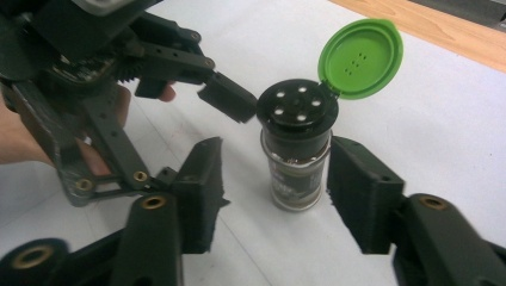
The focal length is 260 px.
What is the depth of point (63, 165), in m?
0.098
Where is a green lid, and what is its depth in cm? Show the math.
Pixel: (361, 57)
Endpoints: (337, 32), (388, 83)
Span in pixels = sqrt((388 - 337)^2 + (83 - 32)^2) = 72 px
Actual span: about 3.8 cm
Distance from the camera = focal length * actual span / span in pixels = 260 * 3.8 / 72 = 13.7 cm
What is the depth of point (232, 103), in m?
0.178
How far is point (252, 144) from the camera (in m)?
0.244
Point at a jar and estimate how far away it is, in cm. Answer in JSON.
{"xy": [298, 156], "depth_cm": 13.6}
